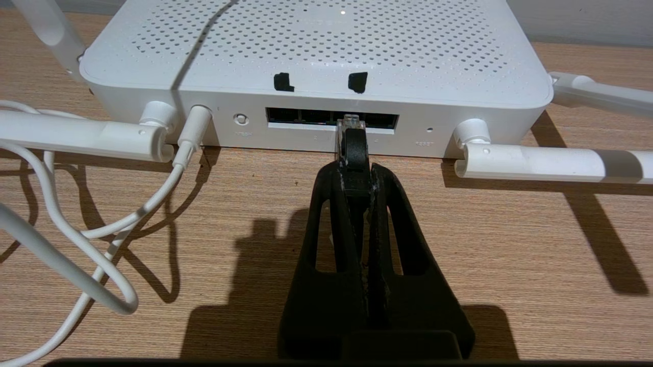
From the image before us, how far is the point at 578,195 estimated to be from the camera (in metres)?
0.169

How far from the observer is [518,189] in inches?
6.73

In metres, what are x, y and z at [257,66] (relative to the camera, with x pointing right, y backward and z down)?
(-0.031, -0.153, -0.057)

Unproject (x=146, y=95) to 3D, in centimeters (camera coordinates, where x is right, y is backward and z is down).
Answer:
(-8.0, -14.9, -4.2)

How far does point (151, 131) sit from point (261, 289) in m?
0.082

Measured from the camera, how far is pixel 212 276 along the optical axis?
0.466 feet

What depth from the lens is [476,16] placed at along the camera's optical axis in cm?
18.1

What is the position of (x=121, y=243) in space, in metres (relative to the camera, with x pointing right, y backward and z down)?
(-0.091, -0.147, 0.024)

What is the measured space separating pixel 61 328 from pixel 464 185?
188 mm

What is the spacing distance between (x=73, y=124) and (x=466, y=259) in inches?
7.11

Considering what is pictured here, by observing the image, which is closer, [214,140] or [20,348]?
[20,348]

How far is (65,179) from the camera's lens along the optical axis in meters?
0.170

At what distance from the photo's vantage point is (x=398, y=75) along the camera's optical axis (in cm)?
15.3

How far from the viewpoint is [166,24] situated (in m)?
0.168

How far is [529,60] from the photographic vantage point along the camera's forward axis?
16.3 cm

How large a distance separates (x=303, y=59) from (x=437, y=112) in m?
0.067

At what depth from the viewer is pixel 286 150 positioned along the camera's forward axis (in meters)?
0.180

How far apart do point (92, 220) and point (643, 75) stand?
36.9cm

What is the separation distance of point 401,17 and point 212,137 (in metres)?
0.120

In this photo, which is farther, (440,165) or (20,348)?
(440,165)
